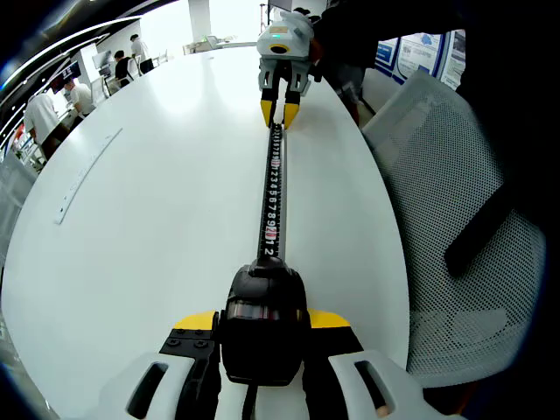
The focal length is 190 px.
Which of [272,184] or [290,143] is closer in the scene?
[272,184]

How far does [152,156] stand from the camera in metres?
0.263

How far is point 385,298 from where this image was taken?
0.524 feet

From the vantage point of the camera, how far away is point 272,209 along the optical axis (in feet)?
0.687

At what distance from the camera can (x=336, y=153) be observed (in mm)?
266

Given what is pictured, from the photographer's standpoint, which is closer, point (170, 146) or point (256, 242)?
point (256, 242)

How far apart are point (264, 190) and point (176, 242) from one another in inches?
4.76

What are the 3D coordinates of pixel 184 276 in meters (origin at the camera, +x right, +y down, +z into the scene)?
(-0.089, 0.056, 0.169)

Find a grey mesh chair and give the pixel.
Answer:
(454,262)

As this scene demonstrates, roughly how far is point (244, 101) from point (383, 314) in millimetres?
463

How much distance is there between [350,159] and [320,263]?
177mm

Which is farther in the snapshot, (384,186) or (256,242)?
(384,186)

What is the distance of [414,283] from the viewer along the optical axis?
0.180 metres

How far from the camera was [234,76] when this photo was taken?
0.480 m

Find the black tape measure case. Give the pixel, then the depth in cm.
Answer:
(264,320), 7.3 cm

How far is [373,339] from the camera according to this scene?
13.9 cm

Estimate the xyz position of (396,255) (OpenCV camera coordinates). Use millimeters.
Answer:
(152, 41, 184)

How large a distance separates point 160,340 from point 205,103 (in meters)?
0.464

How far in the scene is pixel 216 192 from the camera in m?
0.222
